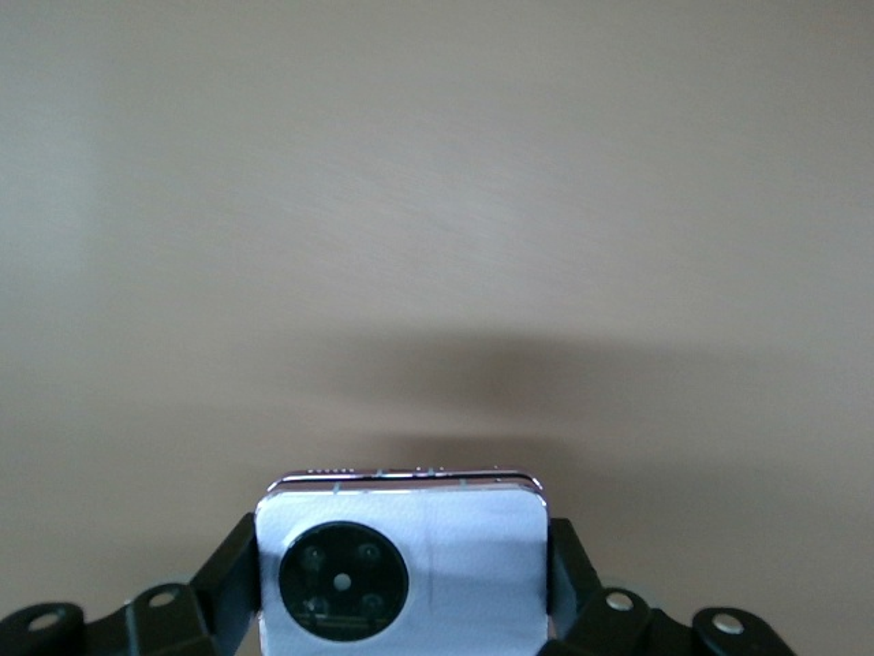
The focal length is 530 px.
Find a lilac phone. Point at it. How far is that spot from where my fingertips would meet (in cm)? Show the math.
Where the fingertips would meet: pixel (408, 534), depth ≈ 16.4 cm
Lilac phone: pixel (404, 566), depth ≈ 13.5 cm
Forward = object depth − fingertip depth = 13.5 − 16.4 = -2.9 cm
Right of the fingertips ≈ 0.1 cm
Down from the fingertips ≈ -0.3 cm
Total distance = √(forward² + right² + down²) = √((-2.9)² + 0.1² + (-0.3)²) = 2.9 cm
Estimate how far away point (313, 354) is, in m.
0.24
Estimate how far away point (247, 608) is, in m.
0.14
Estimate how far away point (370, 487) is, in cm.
13.6
